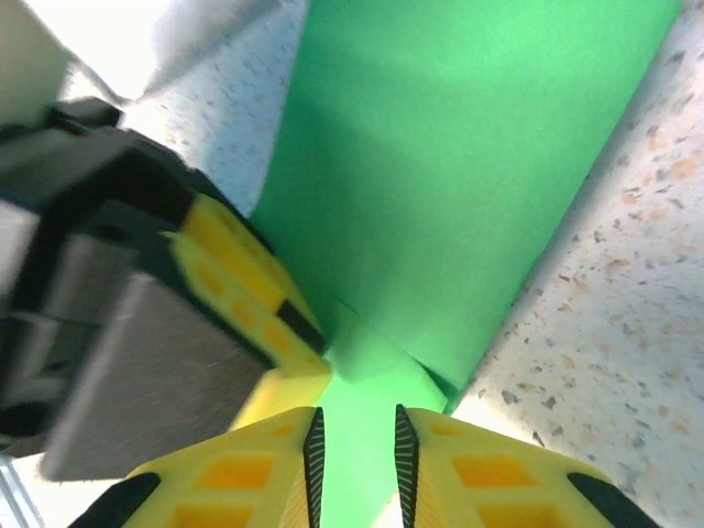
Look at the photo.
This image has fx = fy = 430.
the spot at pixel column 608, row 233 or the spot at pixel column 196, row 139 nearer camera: spot at pixel column 608, row 233
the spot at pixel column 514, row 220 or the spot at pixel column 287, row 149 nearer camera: spot at pixel column 514, row 220
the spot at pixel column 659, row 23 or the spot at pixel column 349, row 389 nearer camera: spot at pixel column 659, row 23
